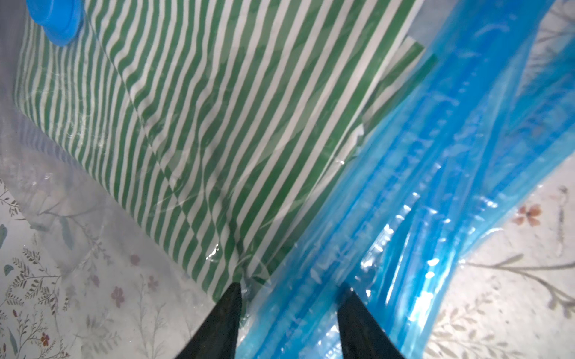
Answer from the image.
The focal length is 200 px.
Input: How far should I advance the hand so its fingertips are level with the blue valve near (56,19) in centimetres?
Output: ~10 centimetres
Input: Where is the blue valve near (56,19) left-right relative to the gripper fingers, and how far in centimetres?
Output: 15 centimetres left
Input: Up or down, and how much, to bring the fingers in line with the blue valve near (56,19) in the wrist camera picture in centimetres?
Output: 12 centimetres up
